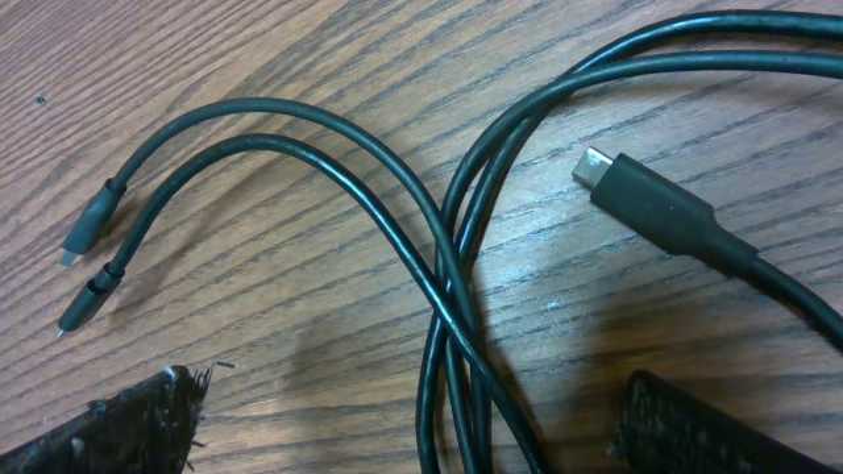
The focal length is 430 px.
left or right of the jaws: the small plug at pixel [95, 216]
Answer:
left
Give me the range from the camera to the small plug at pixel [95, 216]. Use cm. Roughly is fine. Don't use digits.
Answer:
fifteen centimetres
